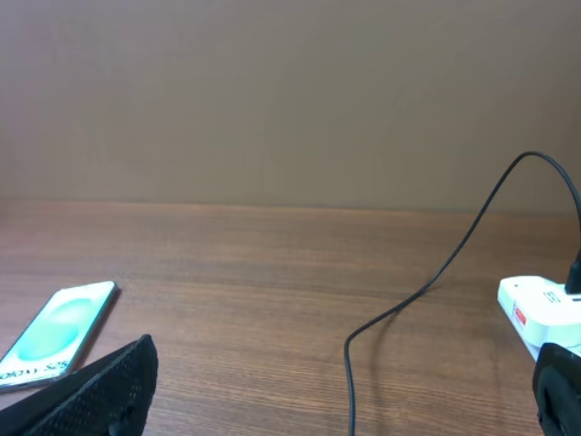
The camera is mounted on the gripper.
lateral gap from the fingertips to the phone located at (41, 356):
27.8 centimeters to the left
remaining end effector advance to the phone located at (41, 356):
19.4 centimeters
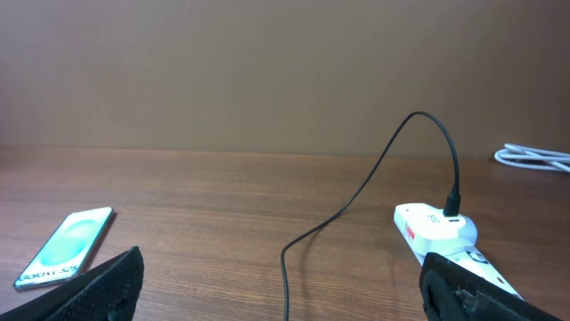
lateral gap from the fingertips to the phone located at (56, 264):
27.7 centimeters to the left
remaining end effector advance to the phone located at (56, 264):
19.1 centimeters
